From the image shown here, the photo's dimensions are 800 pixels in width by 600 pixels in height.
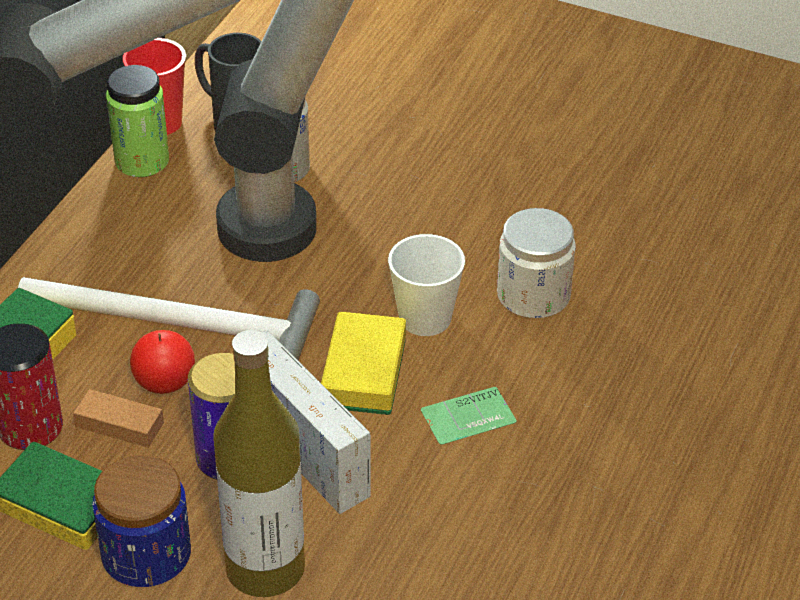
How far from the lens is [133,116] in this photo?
2149 millimetres

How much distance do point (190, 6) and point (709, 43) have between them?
0.811 meters

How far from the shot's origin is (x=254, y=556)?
1.738 meters

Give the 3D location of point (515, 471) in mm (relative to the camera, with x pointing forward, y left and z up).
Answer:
(1895, -116, -171)

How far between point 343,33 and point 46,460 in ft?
2.637

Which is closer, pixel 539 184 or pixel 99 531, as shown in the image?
pixel 99 531

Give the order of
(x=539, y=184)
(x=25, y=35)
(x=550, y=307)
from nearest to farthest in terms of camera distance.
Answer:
(x=25, y=35), (x=550, y=307), (x=539, y=184)

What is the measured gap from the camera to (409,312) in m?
2.008

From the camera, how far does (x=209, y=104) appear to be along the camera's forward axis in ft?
7.610

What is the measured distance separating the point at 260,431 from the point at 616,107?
2.810 feet

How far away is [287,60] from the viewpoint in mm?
1943

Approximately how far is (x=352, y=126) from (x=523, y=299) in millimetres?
384

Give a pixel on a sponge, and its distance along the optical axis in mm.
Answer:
[51,494], 1829 mm

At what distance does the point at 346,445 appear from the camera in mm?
1792

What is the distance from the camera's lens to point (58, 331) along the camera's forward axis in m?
1.991

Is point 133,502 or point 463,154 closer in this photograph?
point 133,502

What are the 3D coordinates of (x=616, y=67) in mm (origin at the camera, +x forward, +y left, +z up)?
(2379, -272, 292)

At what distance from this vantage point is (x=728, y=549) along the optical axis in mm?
1826
